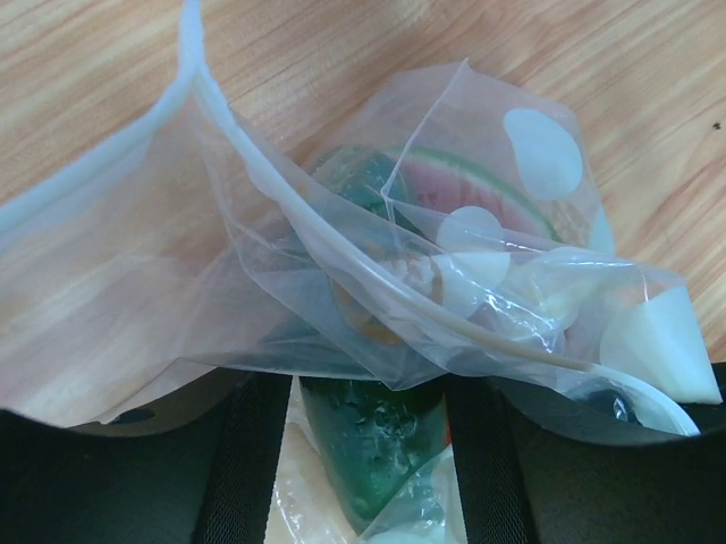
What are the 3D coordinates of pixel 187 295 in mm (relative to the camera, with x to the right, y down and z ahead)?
(-60, 7, 144)

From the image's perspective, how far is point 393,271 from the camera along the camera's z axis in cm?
8.6

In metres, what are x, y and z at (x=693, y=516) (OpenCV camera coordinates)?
(0.029, 0.021, 0.039)

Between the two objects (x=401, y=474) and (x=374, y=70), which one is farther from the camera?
(x=374, y=70)

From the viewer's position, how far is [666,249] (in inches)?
8.21

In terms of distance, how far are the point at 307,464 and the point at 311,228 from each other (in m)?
0.122

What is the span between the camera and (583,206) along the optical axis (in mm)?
183

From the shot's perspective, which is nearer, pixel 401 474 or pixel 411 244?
pixel 411 244

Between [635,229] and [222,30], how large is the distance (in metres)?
0.185

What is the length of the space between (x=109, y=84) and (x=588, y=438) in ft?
0.471

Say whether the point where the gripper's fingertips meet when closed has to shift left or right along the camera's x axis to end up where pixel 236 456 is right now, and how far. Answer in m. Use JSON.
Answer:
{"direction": "left", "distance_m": 0.025}

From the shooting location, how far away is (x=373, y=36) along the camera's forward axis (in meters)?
0.143

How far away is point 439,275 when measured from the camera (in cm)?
8.7

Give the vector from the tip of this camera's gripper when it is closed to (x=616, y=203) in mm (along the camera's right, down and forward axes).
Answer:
(109, -52, 43)

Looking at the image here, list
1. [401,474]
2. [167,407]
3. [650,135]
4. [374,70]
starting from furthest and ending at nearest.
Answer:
[650,135]
[374,70]
[401,474]
[167,407]

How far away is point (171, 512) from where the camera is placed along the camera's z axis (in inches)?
2.42

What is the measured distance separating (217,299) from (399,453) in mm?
75

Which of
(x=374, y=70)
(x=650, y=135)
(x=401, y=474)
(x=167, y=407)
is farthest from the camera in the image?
(x=650, y=135)

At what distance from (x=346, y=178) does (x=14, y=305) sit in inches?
4.20

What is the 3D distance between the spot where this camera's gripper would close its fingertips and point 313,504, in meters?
0.083

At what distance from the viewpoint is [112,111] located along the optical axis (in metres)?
0.126

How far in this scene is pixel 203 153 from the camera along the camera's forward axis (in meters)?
0.135

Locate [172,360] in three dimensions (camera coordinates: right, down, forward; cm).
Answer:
(-6.6, 2.9, 14.8)

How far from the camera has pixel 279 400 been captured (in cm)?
12.2

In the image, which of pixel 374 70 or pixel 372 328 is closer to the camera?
pixel 372 328

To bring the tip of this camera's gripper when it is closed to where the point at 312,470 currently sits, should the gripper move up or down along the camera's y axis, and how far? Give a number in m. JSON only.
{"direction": "down", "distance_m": 0.058}

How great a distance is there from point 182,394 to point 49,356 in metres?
0.080
